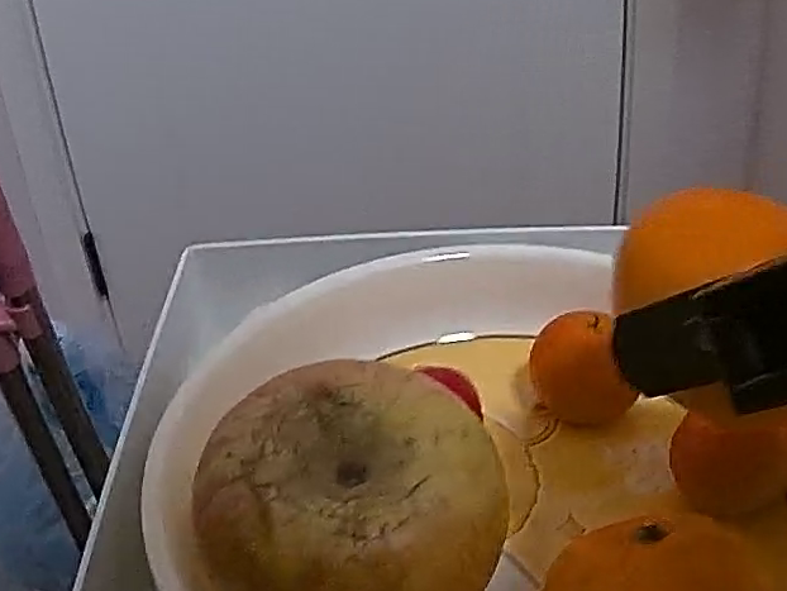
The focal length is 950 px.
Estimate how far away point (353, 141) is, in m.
1.22
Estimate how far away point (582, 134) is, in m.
1.21
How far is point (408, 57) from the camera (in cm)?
114.2
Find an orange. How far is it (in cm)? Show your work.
Position in the image: (575, 377)
Endpoints: (558, 316), (598, 426)
Apparent span = √((598 − 558)² + (426 − 316)²) = 117 px
Physical span ≈ 3.6 cm
Distance from the camera = focal length × physical span ÷ apparent span = 950 × 3.6 ÷ 117 = 29.2 cm
